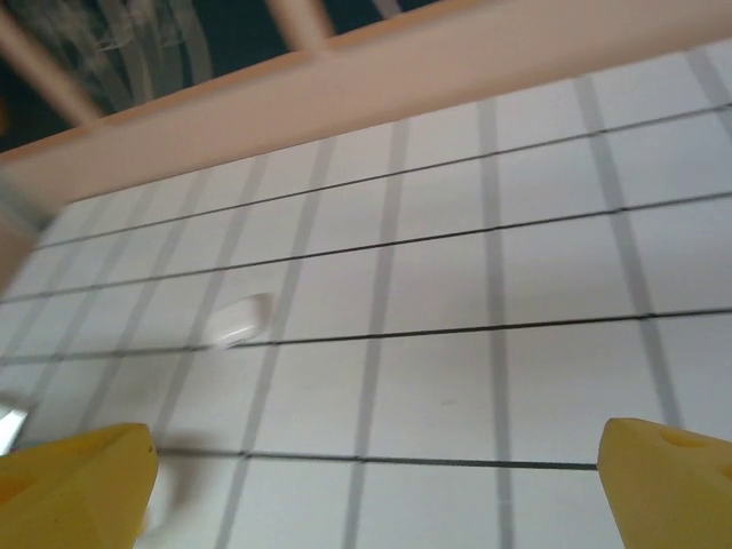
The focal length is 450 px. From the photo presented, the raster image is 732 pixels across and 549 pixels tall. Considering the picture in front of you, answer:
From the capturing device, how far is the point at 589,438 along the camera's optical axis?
27.8 cm

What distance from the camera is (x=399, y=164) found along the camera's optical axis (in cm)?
50.1

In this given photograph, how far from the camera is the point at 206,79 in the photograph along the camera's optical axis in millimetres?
549

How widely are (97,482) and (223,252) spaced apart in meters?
0.47

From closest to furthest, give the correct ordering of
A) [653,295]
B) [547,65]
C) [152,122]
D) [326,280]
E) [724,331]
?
[724,331] → [653,295] → [326,280] → [547,65] → [152,122]

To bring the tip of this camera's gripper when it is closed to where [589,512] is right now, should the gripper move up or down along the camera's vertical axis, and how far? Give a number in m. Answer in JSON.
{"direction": "down", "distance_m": 0.099}

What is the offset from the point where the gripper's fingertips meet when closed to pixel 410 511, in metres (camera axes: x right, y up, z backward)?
(0.027, -0.116, -0.198)

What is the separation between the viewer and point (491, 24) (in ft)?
1.51

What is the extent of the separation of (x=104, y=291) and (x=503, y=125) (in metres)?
0.52

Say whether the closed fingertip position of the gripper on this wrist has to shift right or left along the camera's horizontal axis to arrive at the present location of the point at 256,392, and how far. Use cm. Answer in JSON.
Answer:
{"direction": "left", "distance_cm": 9.6}

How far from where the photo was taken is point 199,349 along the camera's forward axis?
0.45 metres

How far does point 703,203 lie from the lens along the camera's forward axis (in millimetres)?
342

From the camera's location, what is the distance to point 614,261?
34.1cm

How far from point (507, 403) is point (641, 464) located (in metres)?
0.24

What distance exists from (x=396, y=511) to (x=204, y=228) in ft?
1.36

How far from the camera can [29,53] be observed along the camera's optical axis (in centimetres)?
54.9

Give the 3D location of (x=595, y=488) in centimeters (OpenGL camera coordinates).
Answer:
(13.4, -12.3, -26.2)

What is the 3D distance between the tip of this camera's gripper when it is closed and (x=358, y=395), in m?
0.27

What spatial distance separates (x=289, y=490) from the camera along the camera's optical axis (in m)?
0.33

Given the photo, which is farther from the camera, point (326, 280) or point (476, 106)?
point (476, 106)

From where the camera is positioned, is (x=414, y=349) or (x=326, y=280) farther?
(x=326, y=280)

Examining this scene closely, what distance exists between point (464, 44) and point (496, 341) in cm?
33.0

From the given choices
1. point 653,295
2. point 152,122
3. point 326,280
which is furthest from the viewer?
point 152,122

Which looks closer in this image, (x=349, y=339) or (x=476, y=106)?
(x=349, y=339)

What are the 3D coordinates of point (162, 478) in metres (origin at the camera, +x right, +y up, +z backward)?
(-0.169, -0.166, -0.374)

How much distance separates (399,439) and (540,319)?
5.35 inches

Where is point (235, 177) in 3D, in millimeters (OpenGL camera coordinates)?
(-177, 137, -612)
